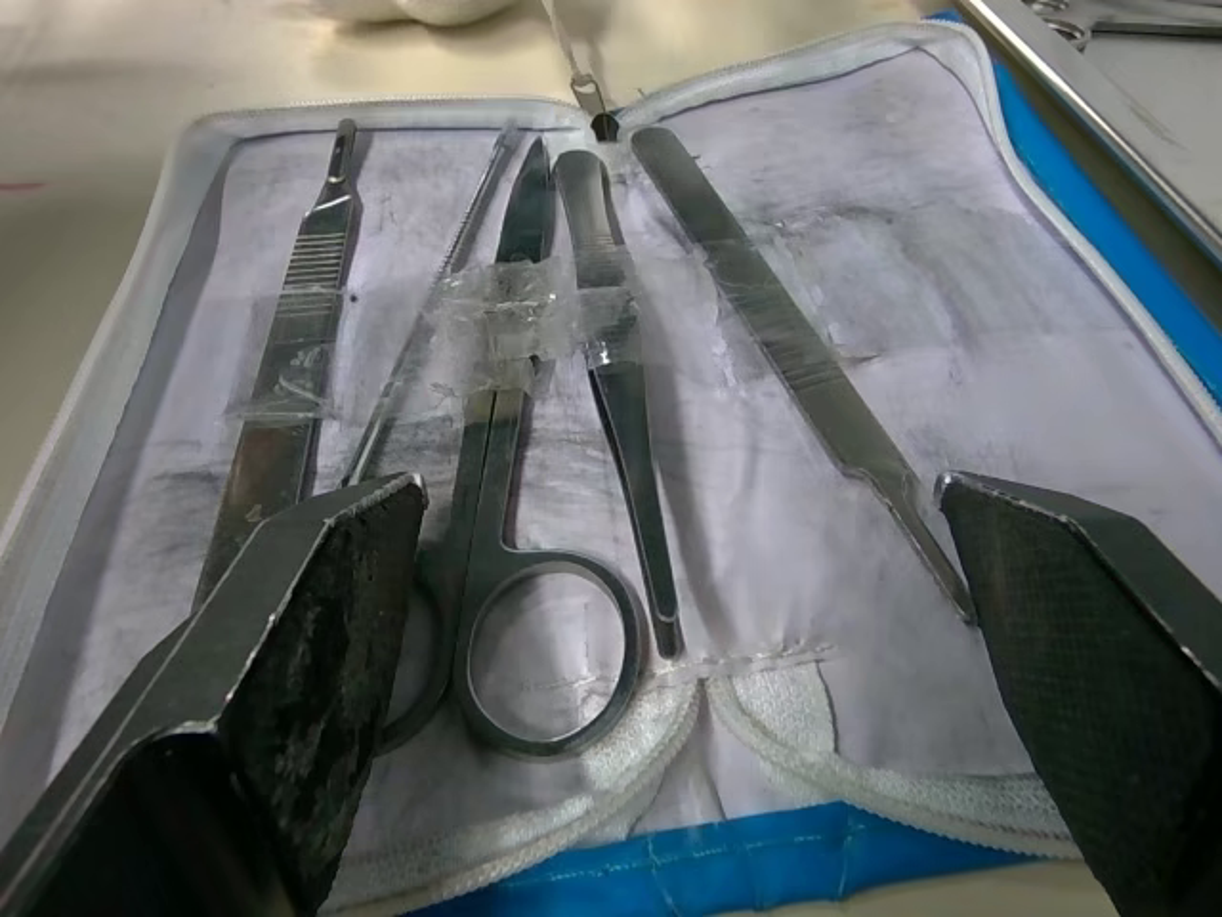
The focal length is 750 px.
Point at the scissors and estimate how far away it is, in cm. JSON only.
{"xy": [482, 568], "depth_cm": 9.6}
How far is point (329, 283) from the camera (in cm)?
12.9
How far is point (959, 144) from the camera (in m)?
0.14
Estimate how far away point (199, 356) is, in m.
0.12
